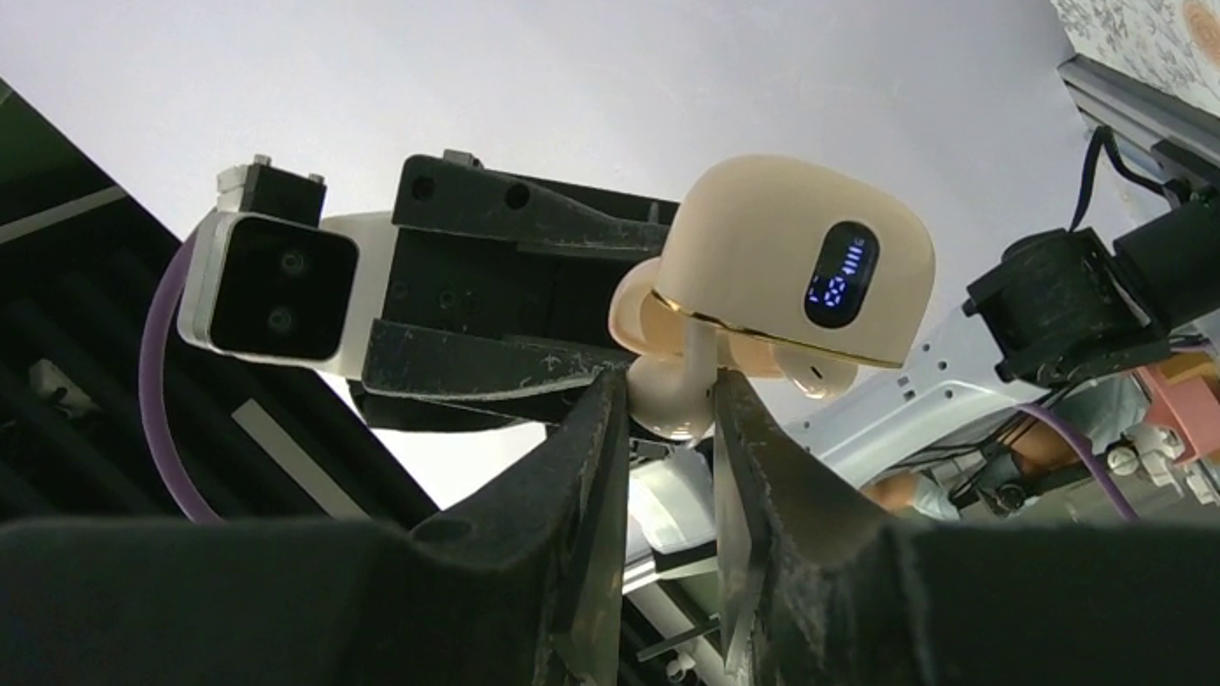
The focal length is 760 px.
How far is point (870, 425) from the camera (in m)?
0.508
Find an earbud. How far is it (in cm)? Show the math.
Pixel: (821, 374)
Edges: (778, 365), (851, 385)
Apparent span = sqrt((851 - 778)^2 + (385 - 365)^2) = 76 px
Physical span: about 1.5 cm
Depth = focal length * physical span / apparent span = 760 * 1.5 / 76 = 15.0 cm
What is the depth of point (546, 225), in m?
0.208
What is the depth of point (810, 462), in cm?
9.4
